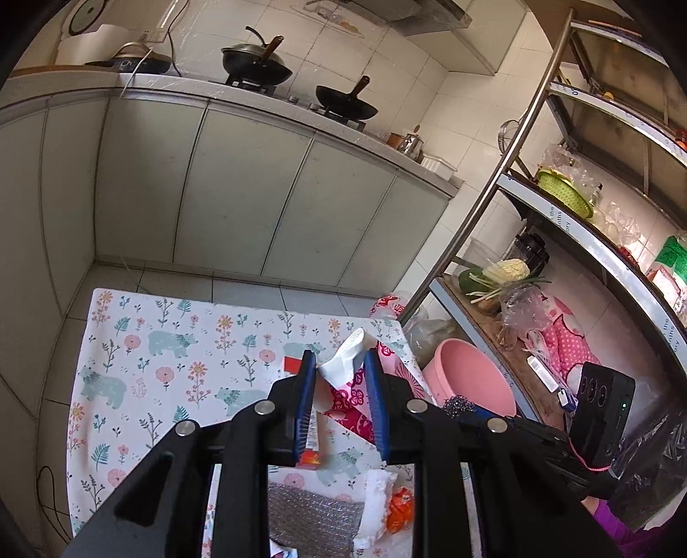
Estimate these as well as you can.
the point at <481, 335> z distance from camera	63.2 centimeters
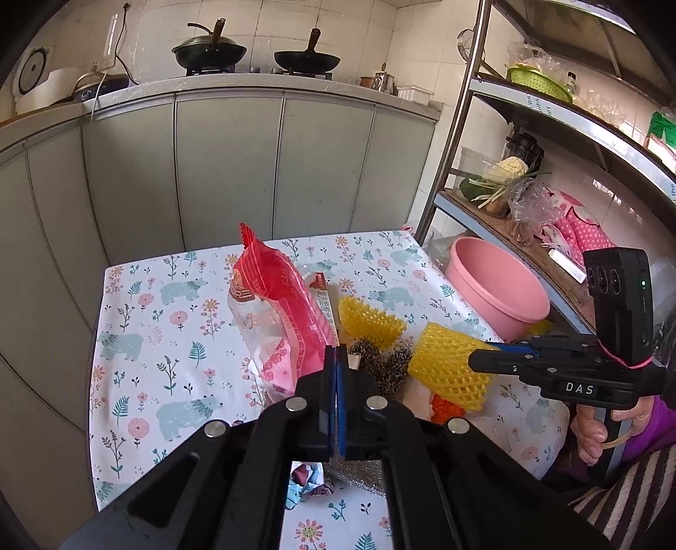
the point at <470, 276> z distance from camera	35.8 centimeters
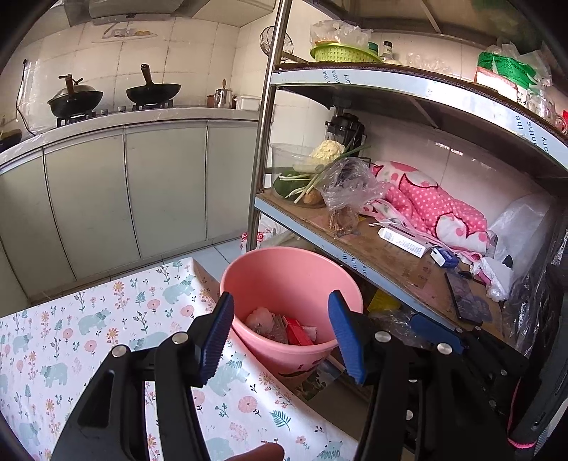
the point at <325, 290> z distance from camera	41.9 centimeters
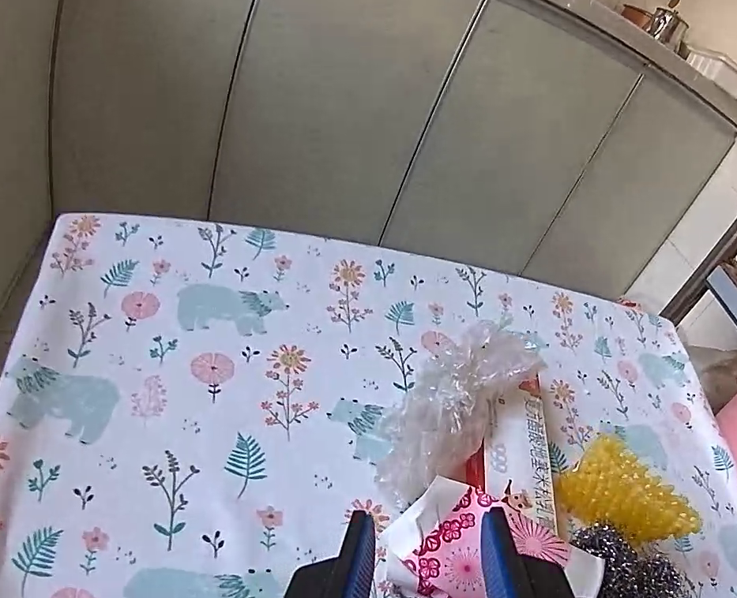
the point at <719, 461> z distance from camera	29.7 centimeters
